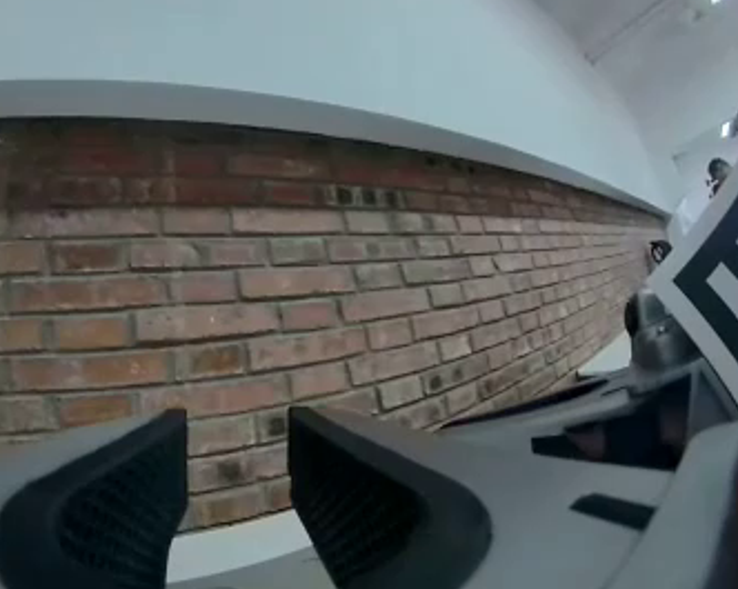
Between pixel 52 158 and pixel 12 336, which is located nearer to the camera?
pixel 12 336

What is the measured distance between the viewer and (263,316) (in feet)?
1.79

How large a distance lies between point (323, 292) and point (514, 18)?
186.5cm

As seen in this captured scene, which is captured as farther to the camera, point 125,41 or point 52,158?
point 52,158

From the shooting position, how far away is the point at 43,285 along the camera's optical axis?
326 millimetres

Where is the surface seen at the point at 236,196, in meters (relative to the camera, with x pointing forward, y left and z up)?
(0.548, 0.228, 0.175)

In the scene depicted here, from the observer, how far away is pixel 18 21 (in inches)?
7.87

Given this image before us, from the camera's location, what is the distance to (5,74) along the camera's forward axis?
0.20m

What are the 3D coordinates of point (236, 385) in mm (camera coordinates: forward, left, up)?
(498, 199, -150)

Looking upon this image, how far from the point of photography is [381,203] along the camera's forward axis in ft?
2.52

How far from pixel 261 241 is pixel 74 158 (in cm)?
36.1

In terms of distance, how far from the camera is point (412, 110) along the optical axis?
0.67 meters

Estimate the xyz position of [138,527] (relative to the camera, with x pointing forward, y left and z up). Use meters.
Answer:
(0.065, 0.052, -0.064)

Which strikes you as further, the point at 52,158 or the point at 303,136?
the point at 303,136

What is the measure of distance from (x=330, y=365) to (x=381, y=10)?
862 mm

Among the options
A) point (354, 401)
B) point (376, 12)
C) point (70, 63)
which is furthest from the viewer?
point (376, 12)

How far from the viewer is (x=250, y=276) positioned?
1.776 ft

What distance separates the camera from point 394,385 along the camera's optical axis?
69.7cm

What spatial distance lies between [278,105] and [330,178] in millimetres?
217

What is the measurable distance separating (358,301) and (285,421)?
0.27 meters

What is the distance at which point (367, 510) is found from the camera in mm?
75

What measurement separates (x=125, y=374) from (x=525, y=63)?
174.6 cm

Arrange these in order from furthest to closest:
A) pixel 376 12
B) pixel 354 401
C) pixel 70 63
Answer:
1. pixel 376 12
2. pixel 354 401
3. pixel 70 63
